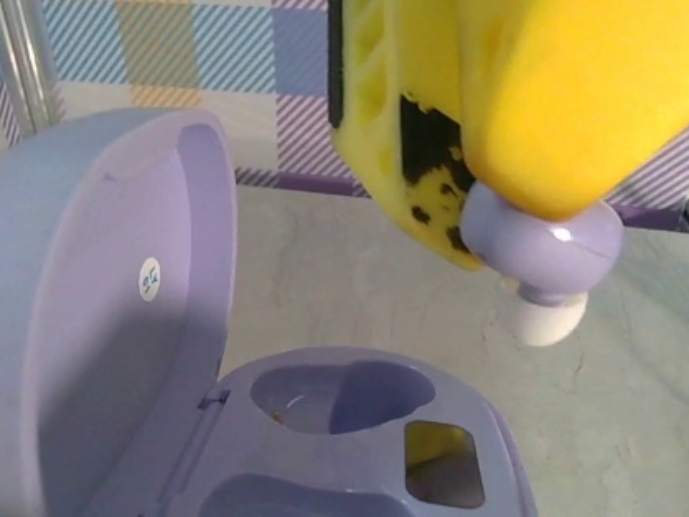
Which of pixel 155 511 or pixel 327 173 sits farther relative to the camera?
pixel 327 173

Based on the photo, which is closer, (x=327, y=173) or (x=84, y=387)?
(x=84, y=387)

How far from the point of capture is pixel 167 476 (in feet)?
0.235

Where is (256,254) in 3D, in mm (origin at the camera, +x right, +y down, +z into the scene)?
(-76, -3, 561)

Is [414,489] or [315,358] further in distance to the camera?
[315,358]

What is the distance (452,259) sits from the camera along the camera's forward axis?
8.6 cm

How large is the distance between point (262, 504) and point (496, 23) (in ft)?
0.189

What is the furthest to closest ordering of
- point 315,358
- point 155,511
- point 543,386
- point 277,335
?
point 277,335
point 543,386
point 315,358
point 155,511

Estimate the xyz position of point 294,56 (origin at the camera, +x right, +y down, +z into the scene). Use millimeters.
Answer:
(-53, -211, 698)

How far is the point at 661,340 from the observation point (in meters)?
0.460

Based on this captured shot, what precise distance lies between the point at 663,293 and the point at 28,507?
1.789ft

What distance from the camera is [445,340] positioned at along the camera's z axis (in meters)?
0.456

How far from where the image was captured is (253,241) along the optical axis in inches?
22.93

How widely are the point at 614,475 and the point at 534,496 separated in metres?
0.050

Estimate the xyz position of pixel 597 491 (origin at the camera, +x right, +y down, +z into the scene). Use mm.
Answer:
(136, 125, 338)

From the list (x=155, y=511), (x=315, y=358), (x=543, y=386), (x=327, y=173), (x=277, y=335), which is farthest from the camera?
(x=327, y=173)

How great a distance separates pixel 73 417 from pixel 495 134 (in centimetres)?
5.3

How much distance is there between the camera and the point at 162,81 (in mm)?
743

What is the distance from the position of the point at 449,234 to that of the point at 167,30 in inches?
27.75

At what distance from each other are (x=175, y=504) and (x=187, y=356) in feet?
0.103

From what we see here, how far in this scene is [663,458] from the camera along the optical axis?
0.359 m

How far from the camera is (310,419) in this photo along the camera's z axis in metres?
0.090

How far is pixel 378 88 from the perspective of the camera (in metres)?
0.102
